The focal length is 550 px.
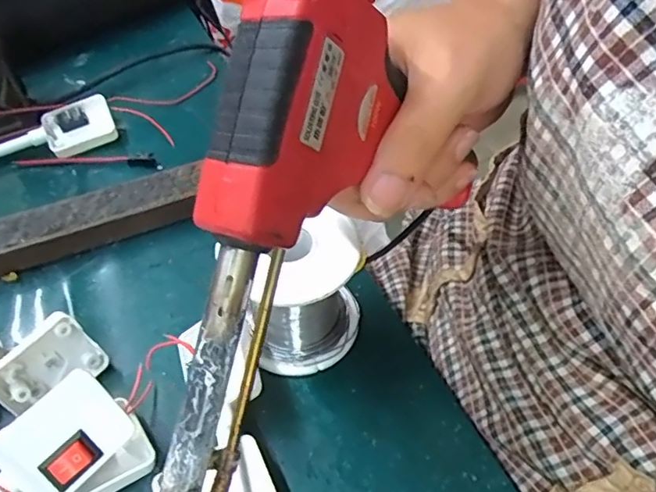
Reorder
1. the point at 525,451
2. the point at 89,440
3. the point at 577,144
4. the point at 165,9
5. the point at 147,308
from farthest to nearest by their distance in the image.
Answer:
the point at 165,9, the point at 147,308, the point at 525,451, the point at 89,440, the point at 577,144

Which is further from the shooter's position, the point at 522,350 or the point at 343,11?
the point at 522,350

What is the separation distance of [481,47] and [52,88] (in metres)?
0.390

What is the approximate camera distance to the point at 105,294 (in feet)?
1.034

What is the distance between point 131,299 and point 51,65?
0.271m

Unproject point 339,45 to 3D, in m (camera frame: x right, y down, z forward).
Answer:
(0.003, -0.062, 0.171)

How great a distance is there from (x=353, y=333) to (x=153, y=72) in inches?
11.42

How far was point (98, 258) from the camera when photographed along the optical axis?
0.333 metres

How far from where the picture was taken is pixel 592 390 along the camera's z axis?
0.259 meters

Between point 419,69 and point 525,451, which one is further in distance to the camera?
point 525,451

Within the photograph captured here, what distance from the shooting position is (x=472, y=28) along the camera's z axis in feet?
0.696

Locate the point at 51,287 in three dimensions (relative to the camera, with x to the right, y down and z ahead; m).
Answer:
(-0.162, 0.024, 0.317)

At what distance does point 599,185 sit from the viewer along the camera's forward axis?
0.180 m

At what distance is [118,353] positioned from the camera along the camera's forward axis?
11.44 inches

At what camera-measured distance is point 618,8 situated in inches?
6.73

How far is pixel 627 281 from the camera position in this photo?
17.7cm

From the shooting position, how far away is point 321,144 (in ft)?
0.570

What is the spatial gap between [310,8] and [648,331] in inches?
5.56

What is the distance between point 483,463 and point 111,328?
20.3 centimetres

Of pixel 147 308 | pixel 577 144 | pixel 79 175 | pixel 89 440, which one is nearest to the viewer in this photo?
pixel 577 144

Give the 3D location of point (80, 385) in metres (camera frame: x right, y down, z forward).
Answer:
(-0.106, 0.060, 0.232)

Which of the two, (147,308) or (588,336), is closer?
(588,336)

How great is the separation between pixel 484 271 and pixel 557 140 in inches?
5.23
